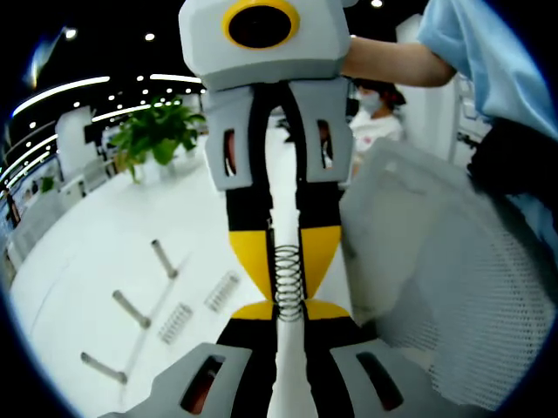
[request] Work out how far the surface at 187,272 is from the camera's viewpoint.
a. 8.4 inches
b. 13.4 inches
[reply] a
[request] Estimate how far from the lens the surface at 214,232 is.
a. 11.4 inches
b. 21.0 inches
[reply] a
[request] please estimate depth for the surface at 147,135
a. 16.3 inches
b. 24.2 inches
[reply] a
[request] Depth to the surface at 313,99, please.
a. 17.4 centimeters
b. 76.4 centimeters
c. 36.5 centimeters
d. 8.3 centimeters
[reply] d
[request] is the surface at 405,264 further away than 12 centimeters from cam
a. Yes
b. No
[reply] a
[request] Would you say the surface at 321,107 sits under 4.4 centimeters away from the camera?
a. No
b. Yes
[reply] a
